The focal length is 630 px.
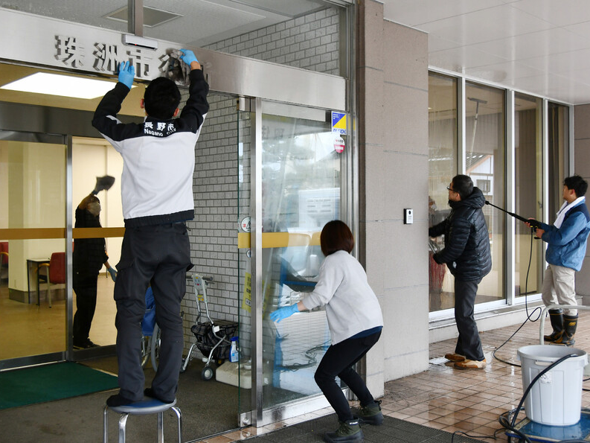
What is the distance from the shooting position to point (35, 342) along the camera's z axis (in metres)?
6.38

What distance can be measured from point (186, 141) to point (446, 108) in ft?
17.6

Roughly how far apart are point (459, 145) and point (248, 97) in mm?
4258

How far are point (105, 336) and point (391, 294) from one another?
319 cm

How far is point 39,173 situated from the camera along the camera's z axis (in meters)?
6.43

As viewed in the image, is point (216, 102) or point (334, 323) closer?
point (334, 323)

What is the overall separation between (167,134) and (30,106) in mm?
3938

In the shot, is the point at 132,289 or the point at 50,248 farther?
the point at 50,248

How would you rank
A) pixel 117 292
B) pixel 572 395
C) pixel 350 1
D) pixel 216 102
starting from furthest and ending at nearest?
pixel 216 102, pixel 350 1, pixel 572 395, pixel 117 292

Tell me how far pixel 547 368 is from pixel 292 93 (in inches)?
98.8

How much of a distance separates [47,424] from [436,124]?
5.36m

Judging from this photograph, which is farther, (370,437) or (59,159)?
(59,159)

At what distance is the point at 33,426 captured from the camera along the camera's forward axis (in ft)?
14.5

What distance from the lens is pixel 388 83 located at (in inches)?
217

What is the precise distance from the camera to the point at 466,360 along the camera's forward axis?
6122mm

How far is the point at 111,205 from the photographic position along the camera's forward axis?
6.68m

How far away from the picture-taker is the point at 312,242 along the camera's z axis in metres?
4.89

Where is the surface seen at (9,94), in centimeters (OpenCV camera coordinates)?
(-288, -127, 634)

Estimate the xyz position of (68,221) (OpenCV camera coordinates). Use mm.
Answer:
(-2338, 0, 6490)

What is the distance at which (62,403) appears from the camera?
16.3 ft

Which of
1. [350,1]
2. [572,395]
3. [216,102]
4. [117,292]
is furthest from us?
[216,102]

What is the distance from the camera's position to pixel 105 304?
6.74 meters

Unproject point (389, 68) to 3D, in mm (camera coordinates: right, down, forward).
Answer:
(831, -1349, 5565)
